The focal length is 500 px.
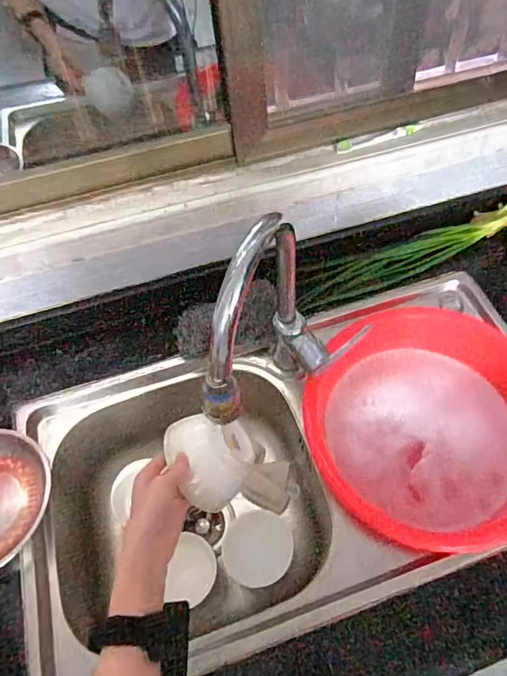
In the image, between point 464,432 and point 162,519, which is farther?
point 464,432

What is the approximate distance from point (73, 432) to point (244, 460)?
30.6 cm

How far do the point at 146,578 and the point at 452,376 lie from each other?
22.11 inches

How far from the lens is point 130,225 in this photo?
0.71 meters

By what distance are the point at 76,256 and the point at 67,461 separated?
11.68 inches

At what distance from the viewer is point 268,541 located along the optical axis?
2.528 ft

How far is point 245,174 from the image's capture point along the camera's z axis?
72.7cm

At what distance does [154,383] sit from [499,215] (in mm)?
656

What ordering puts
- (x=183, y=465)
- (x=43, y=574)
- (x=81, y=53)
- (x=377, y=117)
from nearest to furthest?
(x=183, y=465), (x=43, y=574), (x=377, y=117), (x=81, y=53)

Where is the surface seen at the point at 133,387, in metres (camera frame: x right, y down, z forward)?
(-0.184, 0.076, 0.781)

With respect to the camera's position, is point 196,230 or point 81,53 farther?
point 81,53

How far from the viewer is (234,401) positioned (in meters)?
0.51

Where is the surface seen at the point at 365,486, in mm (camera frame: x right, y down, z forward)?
(163, 216, 736)

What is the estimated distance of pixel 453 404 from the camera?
777mm

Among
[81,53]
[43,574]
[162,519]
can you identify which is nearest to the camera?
[162,519]

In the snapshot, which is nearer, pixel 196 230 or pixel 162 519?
pixel 162 519

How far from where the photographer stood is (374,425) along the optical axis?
0.78 meters

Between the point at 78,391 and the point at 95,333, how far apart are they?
0.09 meters

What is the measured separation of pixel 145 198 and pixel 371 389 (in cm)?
45.4

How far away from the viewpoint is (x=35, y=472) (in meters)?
0.69

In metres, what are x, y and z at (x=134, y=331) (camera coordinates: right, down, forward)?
(-0.188, -0.012, 0.800)

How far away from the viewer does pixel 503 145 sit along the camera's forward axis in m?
0.78

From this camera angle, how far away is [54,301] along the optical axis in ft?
2.47
